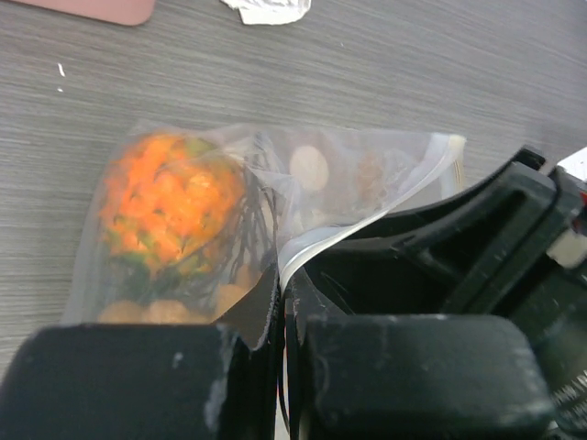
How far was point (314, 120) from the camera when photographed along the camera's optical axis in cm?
39.6

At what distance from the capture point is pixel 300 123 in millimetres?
388

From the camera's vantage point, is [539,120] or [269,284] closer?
[269,284]

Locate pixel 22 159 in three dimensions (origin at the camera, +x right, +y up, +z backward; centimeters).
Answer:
(-21.1, 4.8, -27.6)

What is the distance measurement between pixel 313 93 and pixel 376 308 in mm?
309

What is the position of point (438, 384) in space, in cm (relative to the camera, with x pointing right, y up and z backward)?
(1.2, -1.4, -3.0)

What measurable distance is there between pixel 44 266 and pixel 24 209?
4.6 cm

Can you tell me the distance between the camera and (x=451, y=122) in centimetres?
49.1

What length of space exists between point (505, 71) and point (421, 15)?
0.18m

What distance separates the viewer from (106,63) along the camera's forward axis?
0.31m

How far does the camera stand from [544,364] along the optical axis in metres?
0.11

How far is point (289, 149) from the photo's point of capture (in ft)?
1.22

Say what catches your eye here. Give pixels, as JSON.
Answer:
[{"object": "white zip strip", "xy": [321, 243]}]

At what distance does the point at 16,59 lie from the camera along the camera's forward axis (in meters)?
0.28

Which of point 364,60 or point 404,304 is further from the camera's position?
point 364,60

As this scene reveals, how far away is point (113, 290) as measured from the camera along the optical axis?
0.914ft

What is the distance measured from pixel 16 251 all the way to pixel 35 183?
0.05m

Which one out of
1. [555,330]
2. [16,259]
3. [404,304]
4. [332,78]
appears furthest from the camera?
[332,78]
